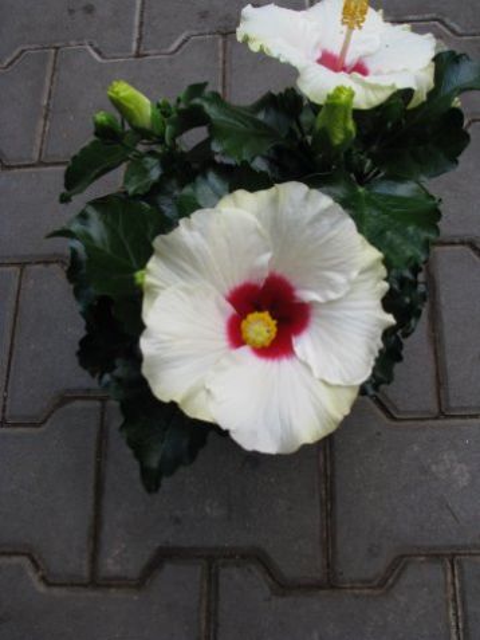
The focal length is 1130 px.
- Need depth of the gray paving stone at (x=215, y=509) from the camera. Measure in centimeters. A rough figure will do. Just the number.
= 97
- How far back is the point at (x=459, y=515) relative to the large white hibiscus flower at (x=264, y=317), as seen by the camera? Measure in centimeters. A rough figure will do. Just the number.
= 25
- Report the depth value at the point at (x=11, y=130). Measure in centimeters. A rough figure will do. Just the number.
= 115
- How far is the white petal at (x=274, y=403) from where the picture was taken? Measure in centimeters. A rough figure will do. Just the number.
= 67
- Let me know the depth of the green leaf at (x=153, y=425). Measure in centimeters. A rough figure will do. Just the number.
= 79
